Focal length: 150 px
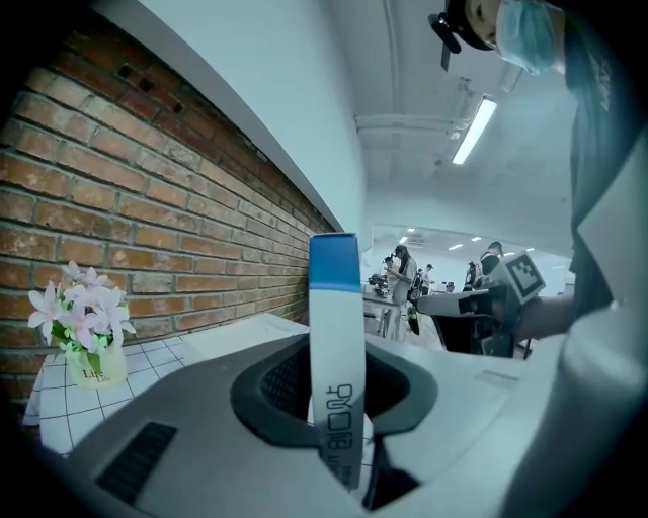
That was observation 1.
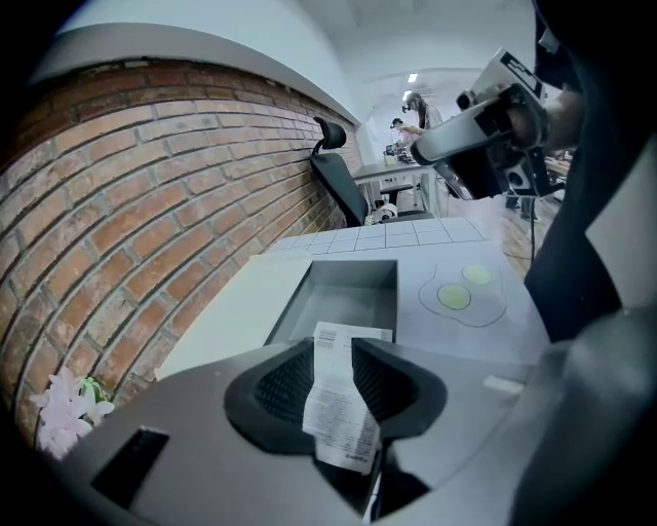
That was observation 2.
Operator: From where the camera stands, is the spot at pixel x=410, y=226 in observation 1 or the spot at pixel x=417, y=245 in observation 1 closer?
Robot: the spot at pixel x=410, y=226 in observation 1
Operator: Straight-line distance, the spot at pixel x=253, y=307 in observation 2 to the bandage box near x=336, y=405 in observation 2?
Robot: about 14.2 centimeters
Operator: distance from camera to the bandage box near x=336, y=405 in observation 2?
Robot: about 10.9 centimeters
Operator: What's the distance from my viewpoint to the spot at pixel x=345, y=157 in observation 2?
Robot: about 144.1 centimeters
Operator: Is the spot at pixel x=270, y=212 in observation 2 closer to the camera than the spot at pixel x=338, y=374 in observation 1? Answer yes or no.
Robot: no
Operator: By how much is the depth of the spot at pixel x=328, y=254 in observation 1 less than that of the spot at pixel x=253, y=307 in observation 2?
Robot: 9.2 centimeters
